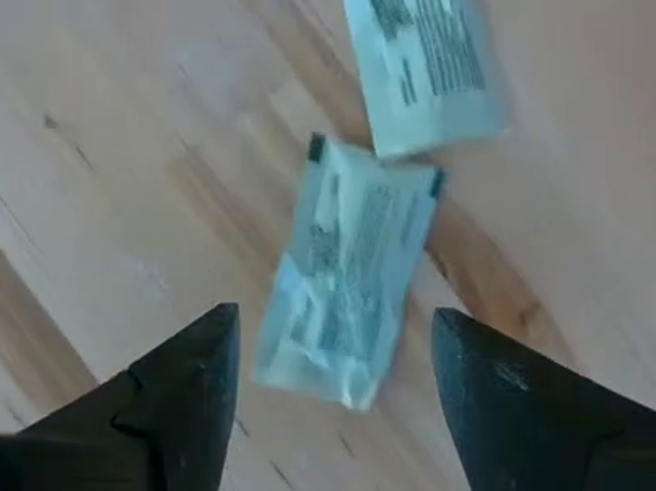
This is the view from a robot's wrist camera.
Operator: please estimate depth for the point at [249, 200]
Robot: I'd estimate 13.1 cm.
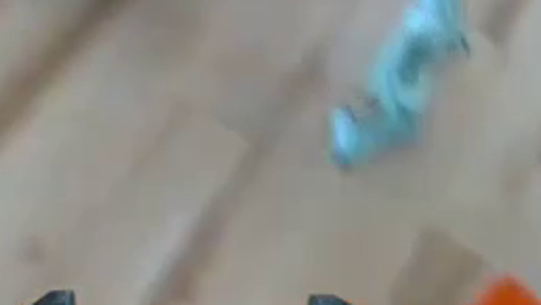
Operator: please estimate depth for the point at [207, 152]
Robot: I'd estimate 31.4 cm.
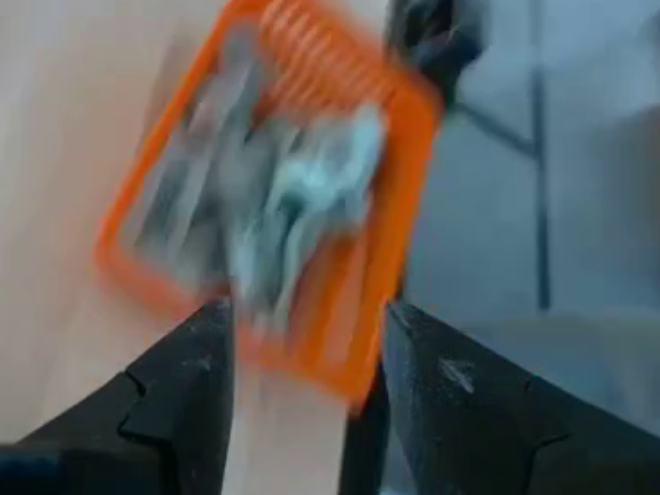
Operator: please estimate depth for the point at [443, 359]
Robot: I'd estimate 8.4 cm.
